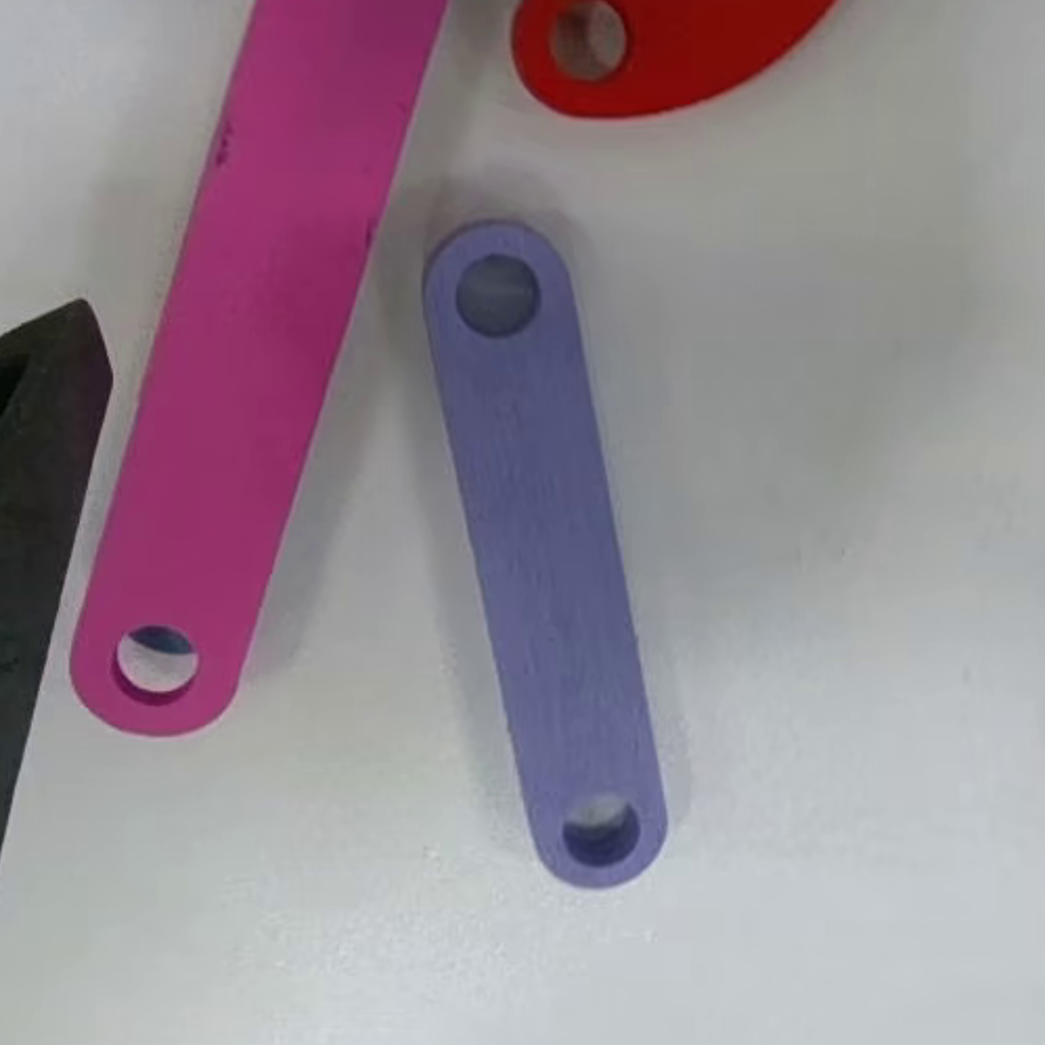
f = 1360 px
Q: After a horizontal flip of the picture, which one should I tell a viewer is the leftmost, the long pink strip @ 306,193 or the short purple strip @ 545,551?
A: the short purple strip
Q: Was the camera aimed too far right to have the long pink strip @ 306,193 centred?
A: yes
